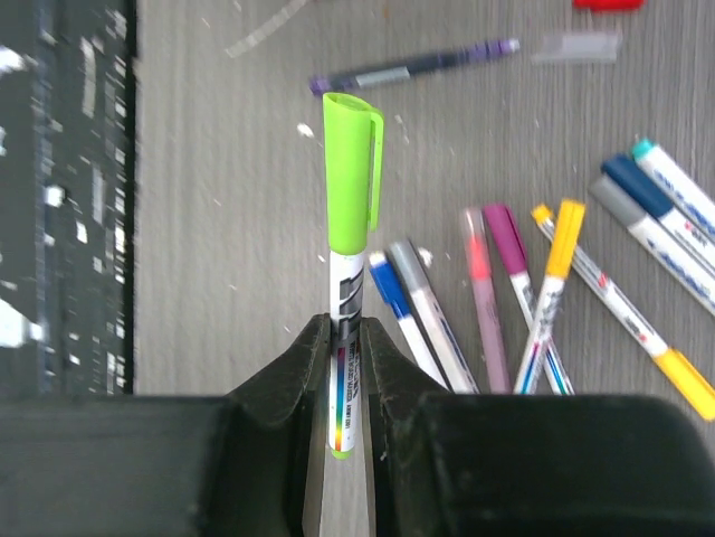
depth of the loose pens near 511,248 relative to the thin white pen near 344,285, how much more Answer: about 11.0 centimeters
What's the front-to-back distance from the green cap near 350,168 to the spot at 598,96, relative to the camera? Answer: about 13.2 centimeters
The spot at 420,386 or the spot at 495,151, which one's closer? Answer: the spot at 420,386
